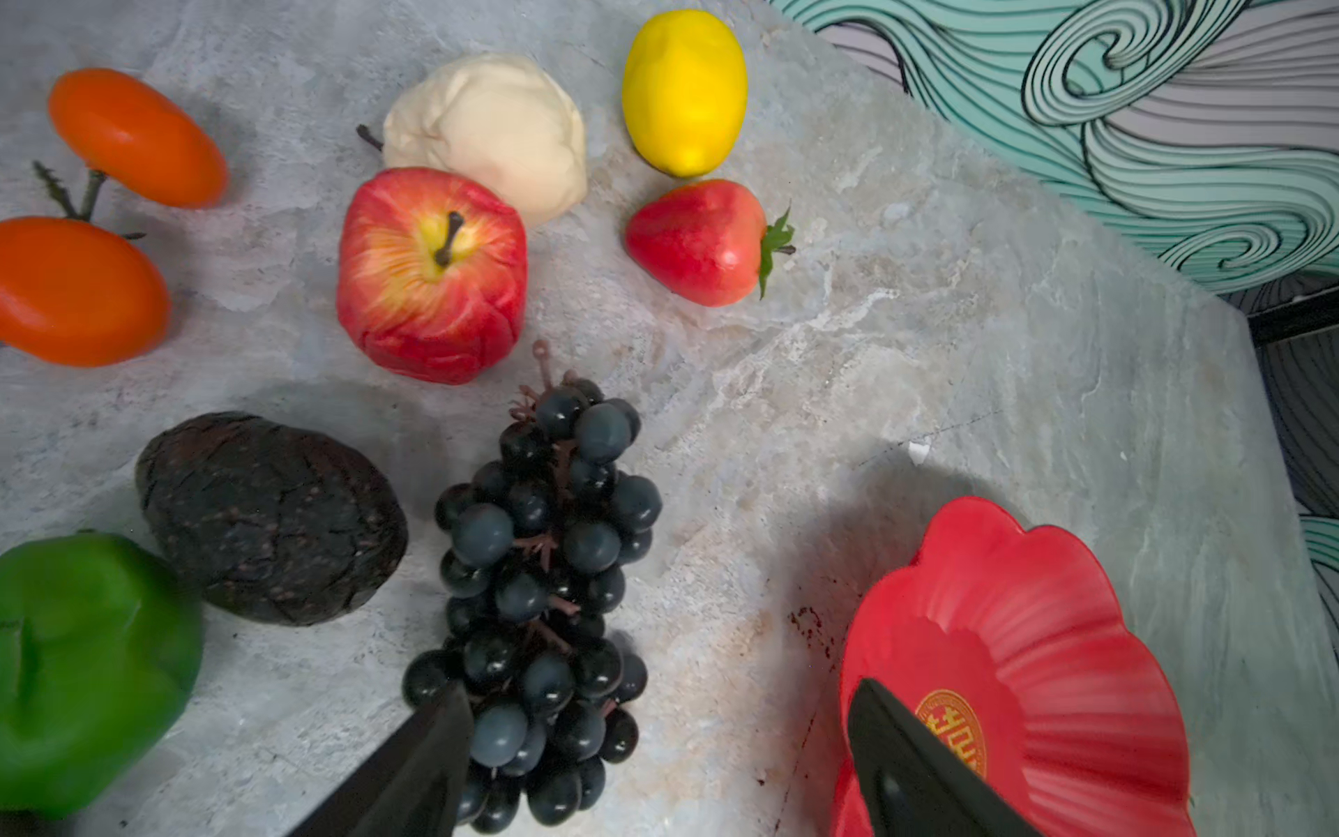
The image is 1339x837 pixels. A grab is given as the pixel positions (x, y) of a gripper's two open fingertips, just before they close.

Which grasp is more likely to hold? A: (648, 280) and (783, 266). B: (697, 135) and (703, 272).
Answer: A

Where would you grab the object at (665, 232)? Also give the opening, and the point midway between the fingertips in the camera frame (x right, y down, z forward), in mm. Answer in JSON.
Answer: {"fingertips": [[683, 179], [688, 327]], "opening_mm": 86, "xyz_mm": [13, -89, 253]}

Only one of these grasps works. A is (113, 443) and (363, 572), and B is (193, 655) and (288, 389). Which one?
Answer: B

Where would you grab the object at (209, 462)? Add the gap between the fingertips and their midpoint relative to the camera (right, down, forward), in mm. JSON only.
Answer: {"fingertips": [[167, 603], [395, 435]], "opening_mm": 75, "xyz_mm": [-121, 26, 154]}

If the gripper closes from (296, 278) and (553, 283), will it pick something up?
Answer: Yes

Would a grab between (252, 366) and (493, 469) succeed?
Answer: No

